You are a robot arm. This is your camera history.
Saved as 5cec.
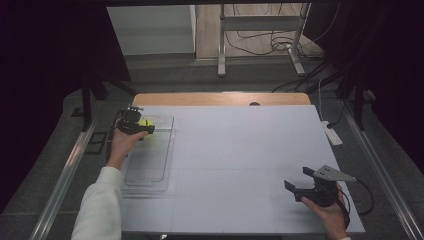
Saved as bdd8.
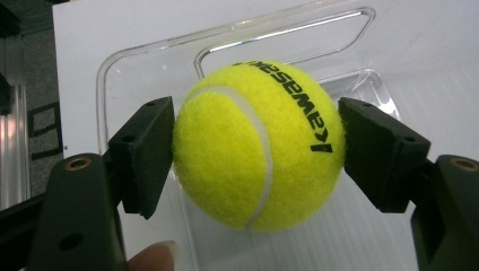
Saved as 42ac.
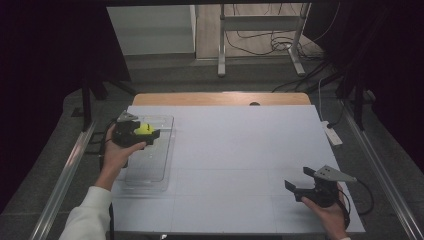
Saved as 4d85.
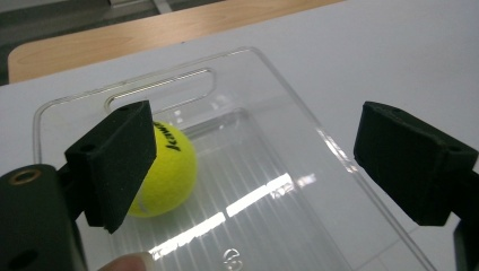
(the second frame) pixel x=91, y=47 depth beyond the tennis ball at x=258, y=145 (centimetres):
12
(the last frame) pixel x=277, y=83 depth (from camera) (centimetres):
28
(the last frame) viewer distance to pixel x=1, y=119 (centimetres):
23
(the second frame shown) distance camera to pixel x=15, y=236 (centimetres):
6
